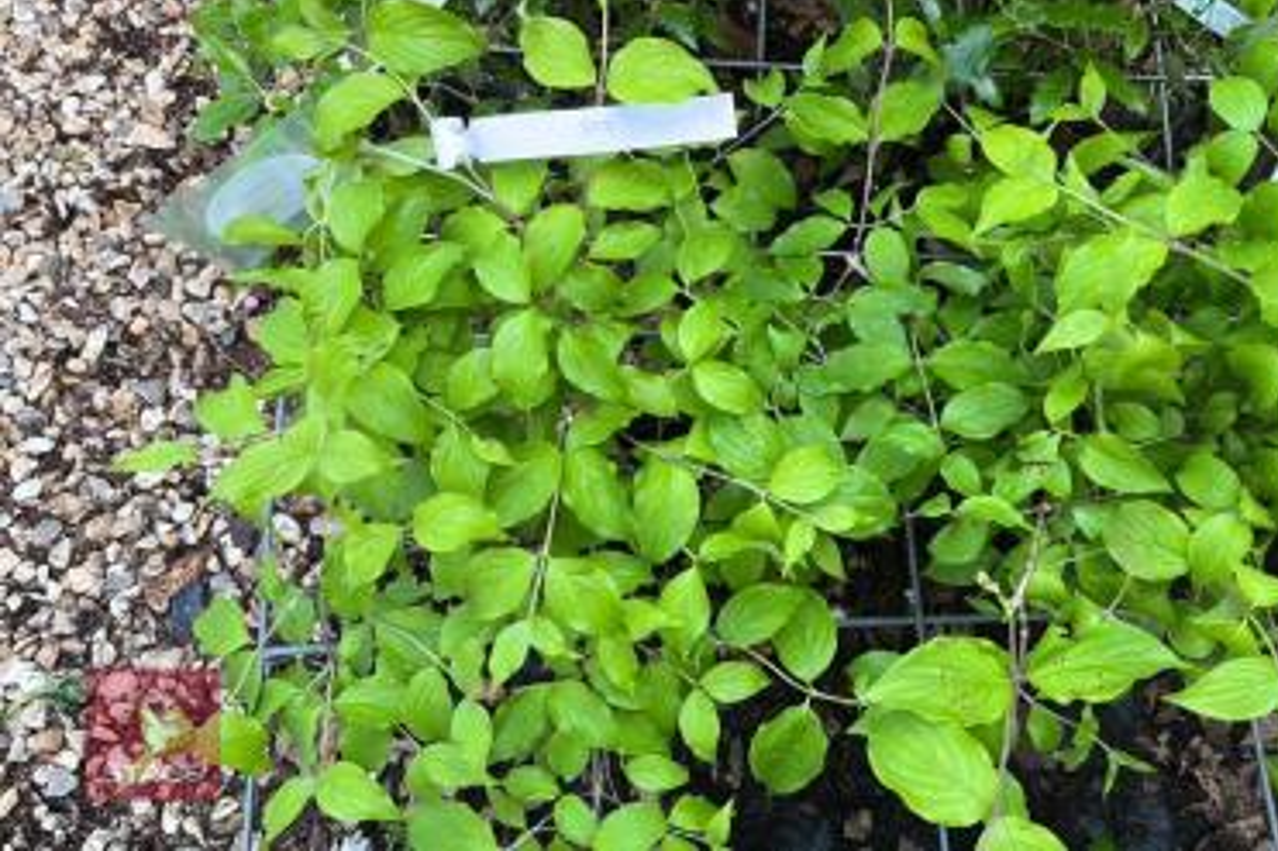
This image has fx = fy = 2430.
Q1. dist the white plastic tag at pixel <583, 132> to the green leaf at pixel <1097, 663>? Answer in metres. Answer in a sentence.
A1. The estimated distance from the green leaf at pixel <1097, 663> to the white plastic tag at pixel <583, 132> is 0.401 metres.

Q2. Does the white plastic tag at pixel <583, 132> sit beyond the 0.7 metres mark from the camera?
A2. yes

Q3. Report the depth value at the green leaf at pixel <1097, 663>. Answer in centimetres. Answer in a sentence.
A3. From the viewpoint of this photo, the green leaf at pixel <1097, 663> is 113.0 centimetres away.

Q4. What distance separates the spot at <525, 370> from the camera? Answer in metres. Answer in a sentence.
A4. Looking through the camera, the spot at <525, 370> is about 1.238 metres away.

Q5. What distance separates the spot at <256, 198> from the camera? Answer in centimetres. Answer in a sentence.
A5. In camera coordinates, the spot at <256, 198> has a depth of 138.0 centimetres.

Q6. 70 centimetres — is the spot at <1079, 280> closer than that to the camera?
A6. no

